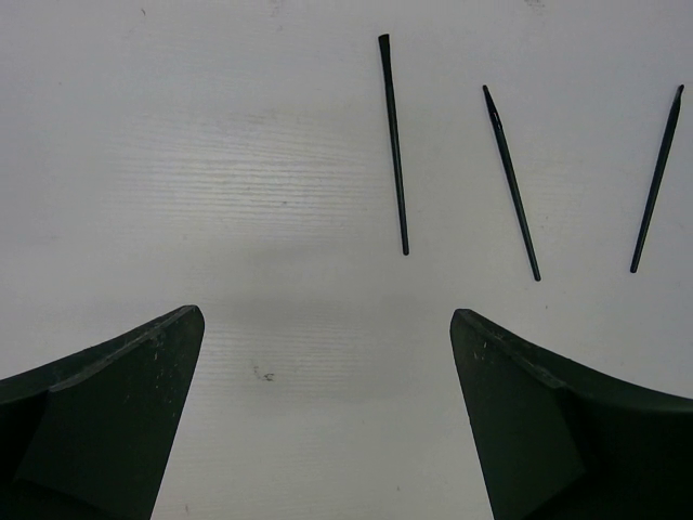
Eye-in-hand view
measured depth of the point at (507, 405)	10.0 cm
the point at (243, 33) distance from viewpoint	29.2 cm
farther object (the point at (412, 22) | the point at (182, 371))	the point at (412, 22)
